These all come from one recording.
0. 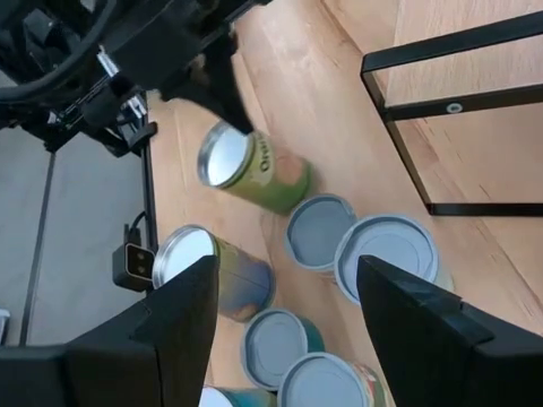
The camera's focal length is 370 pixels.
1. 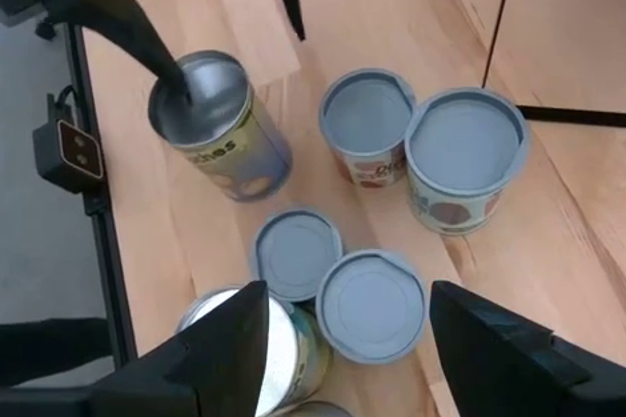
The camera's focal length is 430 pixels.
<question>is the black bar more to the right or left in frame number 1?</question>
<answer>Left</answer>
